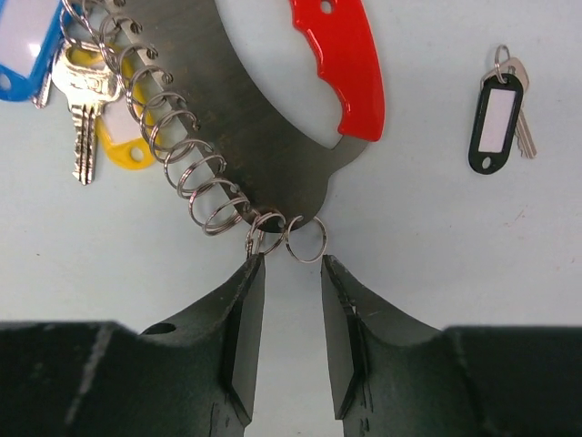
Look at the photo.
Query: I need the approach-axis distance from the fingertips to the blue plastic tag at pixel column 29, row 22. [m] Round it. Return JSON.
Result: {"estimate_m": 0.05}
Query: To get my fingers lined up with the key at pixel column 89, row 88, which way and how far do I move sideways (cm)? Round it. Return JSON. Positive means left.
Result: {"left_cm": 8}
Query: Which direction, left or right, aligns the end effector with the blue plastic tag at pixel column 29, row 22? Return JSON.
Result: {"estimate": "left"}
